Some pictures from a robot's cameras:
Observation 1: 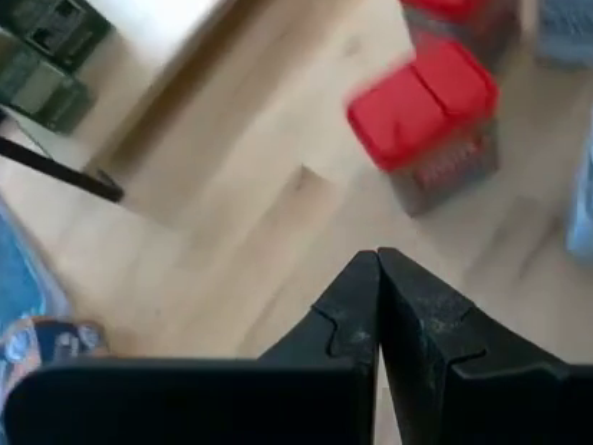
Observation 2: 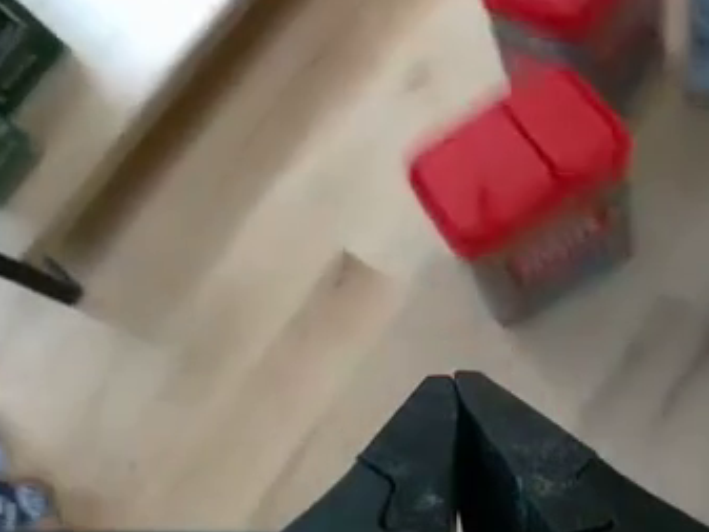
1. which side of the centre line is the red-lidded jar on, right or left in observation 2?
right
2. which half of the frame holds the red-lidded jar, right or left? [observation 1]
right
